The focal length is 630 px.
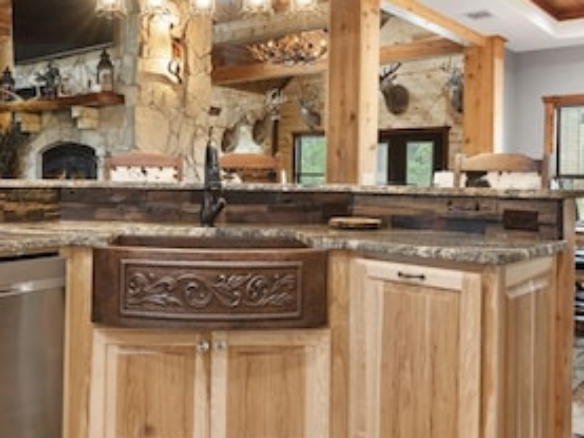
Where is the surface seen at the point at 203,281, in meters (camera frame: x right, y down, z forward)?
(-0.29, 0.19, 2.00)

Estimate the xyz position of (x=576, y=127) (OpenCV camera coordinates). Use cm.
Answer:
(305, -103, 745)

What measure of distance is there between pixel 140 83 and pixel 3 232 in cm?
373

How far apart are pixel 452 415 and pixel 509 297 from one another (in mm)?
397

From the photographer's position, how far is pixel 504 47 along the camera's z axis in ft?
23.2

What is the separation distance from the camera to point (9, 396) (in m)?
1.91

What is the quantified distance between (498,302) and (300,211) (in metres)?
1.05

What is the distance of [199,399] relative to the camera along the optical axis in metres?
2.16

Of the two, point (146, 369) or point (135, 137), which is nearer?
point (146, 369)

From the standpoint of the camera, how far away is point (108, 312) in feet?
6.66

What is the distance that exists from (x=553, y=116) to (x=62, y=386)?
666 cm

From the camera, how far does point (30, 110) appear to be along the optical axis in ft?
21.5

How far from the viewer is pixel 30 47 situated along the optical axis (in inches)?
255

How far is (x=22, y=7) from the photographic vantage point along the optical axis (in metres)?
6.43

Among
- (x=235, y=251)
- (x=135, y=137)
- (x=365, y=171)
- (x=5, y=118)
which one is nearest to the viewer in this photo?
(x=235, y=251)

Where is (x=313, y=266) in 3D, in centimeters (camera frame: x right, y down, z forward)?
(6, 15, 213)

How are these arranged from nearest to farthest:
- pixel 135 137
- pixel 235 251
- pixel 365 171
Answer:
pixel 235 251
pixel 365 171
pixel 135 137

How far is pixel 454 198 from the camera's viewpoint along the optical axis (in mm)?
2581

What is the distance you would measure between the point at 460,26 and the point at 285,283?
4712mm

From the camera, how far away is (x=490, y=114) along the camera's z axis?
658 cm

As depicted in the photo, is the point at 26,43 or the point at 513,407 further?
the point at 26,43

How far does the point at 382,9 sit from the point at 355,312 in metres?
3.44

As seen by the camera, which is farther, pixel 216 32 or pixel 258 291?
pixel 216 32
